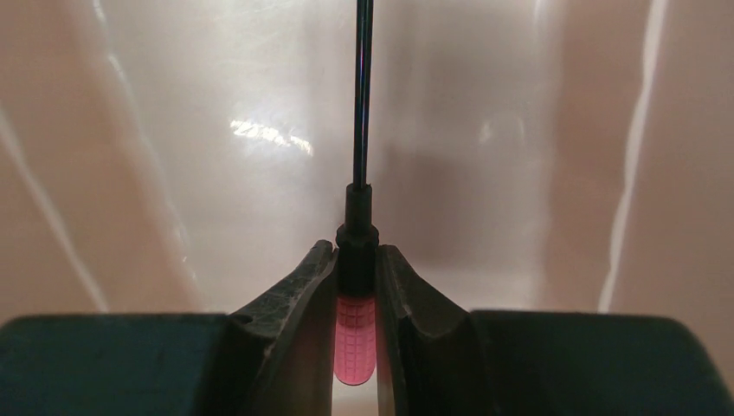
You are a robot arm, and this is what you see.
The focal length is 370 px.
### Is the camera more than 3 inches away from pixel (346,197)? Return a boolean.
True

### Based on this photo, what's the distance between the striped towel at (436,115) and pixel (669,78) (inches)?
Not in view

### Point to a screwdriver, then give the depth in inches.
(357,227), 5.1 inches

